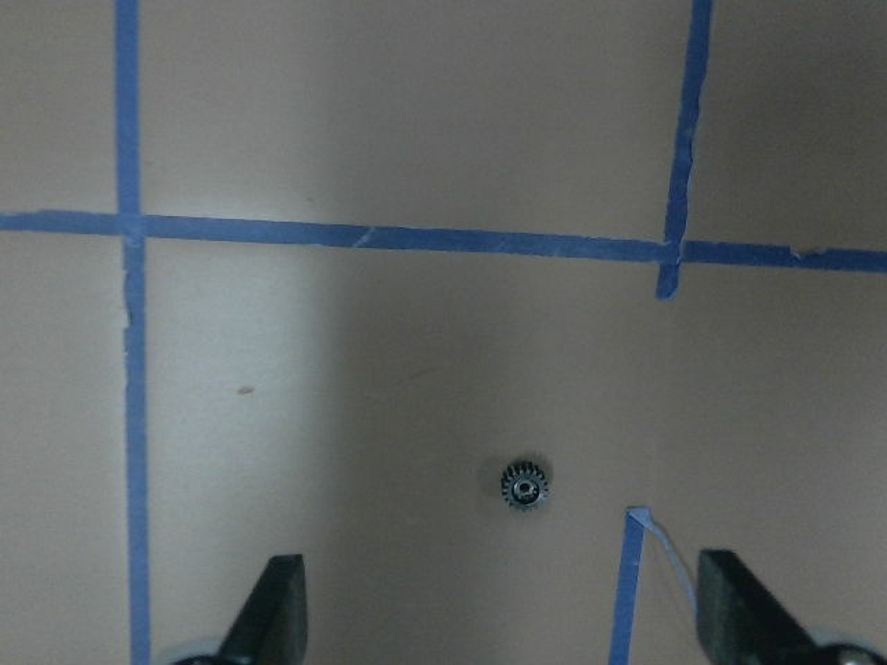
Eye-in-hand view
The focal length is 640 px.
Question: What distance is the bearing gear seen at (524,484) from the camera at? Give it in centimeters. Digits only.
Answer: 31

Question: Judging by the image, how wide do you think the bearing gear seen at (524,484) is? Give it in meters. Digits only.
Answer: 0.02

